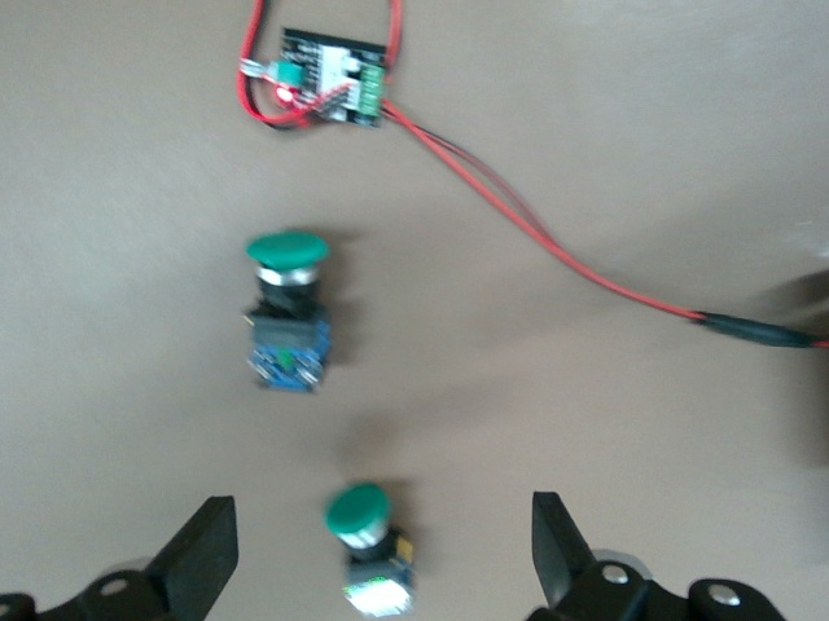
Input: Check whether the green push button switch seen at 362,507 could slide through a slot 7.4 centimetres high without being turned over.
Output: yes
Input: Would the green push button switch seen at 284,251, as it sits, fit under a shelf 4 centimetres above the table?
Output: yes
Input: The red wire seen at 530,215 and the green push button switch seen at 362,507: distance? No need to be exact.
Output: approx. 19 centimetres
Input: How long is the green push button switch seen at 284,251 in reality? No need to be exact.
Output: approx. 4 centimetres
